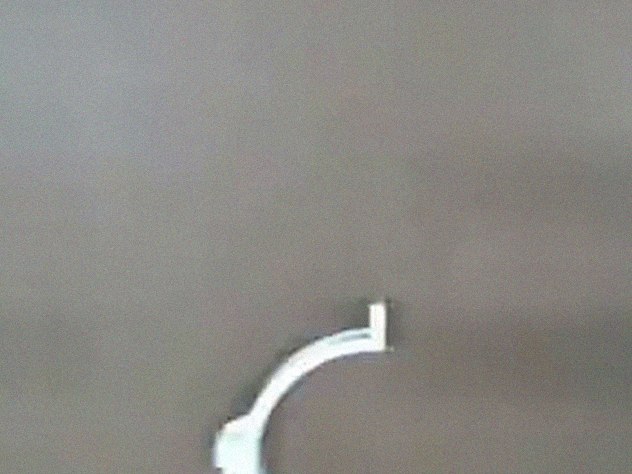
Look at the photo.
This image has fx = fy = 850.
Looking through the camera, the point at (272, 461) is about 0.40 meters away.
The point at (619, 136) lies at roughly 0.37 meters from the camera.
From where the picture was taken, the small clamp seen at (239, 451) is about 0.40 meters away.
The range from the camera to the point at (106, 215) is 0.39 meters.
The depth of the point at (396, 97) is 0.38 meters.
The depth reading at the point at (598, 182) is 0.37 meters.
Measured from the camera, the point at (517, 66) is 0.37 meters away.
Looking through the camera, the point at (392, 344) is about 0.39 meters away.
